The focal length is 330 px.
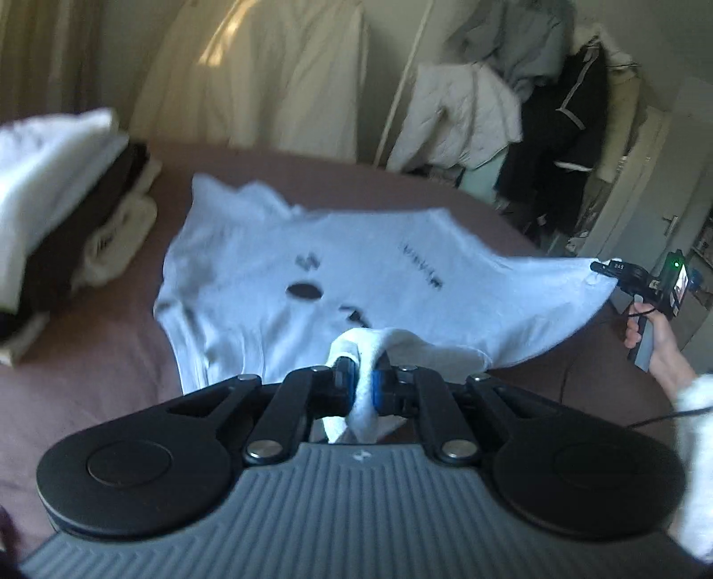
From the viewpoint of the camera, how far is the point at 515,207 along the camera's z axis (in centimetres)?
140.4

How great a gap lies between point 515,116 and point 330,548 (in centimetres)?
158.6

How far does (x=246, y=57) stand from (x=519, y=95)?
3.813ft

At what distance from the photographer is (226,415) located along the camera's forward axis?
7.3 centimetres

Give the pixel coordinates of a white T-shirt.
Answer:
(276,276)

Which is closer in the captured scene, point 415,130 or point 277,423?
point 277,423

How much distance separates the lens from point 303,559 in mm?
38

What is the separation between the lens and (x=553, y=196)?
4.635 feet

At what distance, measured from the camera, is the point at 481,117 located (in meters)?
1.228

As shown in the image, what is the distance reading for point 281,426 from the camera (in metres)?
0.072

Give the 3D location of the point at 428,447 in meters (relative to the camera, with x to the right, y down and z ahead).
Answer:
(0.015, 0.033, 0.065)

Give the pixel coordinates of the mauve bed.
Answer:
[89,347]

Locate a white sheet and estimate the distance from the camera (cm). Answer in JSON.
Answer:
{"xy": [267, 80], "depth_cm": 93.3}

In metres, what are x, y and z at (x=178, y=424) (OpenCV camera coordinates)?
(-0.041, 0.030, 0.066)

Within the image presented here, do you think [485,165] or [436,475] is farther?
[485,165]

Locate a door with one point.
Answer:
(659, 187)

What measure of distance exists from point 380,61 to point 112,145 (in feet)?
4.023

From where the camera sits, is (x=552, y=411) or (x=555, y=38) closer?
(x=552, y=411)

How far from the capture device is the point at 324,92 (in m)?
1.020

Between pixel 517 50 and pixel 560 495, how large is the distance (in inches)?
67.64

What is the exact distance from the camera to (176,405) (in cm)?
7.6
